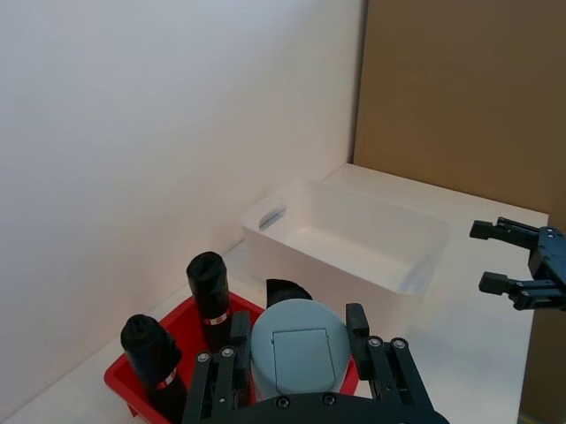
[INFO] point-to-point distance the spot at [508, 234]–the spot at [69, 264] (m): 0.496
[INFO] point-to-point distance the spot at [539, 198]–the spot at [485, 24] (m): 0.384
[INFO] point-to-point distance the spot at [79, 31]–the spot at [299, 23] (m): 0.410
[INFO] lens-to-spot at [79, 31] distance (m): 0.356
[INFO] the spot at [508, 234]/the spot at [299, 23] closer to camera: spot at [508, 234]
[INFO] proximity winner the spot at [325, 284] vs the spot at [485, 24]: spot at [325, 284]
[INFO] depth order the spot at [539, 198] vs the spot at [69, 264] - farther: spot at [539, 198]
